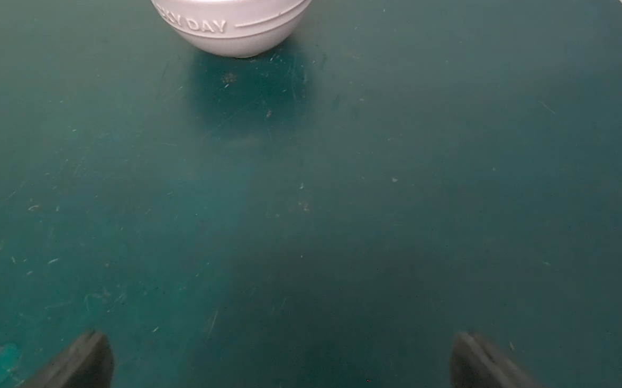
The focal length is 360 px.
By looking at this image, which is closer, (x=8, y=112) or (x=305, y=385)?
(x=305, y=385)

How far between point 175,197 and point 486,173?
0.18m

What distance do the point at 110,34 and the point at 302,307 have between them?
10.09 inches

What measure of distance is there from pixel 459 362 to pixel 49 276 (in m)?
0.18

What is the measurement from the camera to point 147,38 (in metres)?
0.27

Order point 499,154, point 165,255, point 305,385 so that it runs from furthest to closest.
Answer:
1. point 499,154
2. point 165,255
3. point 305,385

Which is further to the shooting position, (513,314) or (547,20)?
(547,20)

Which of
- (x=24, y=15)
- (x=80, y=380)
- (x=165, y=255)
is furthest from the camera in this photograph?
(x=24, y=15)

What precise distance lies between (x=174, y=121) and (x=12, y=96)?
12.6cm

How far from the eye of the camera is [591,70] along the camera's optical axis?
0.27 meters

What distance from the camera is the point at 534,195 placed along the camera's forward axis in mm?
214

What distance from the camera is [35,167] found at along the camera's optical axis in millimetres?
199

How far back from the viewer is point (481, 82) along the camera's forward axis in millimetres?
259

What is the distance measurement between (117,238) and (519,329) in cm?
19.6

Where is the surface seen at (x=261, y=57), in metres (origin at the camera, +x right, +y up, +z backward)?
(-0.038, 0.097, -0.259)

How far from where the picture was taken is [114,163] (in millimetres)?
205

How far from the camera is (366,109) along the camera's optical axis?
239 mm

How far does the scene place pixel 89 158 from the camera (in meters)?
0.20

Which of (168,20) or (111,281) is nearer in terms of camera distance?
(111,281)

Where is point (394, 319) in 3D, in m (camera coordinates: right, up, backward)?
(0.036, -0.052, -0.173)

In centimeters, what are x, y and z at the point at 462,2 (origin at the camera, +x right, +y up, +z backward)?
(12.9, 15.5, -31.0)

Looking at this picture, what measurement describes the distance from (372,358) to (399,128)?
0.13 meters

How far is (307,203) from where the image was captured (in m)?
0.20
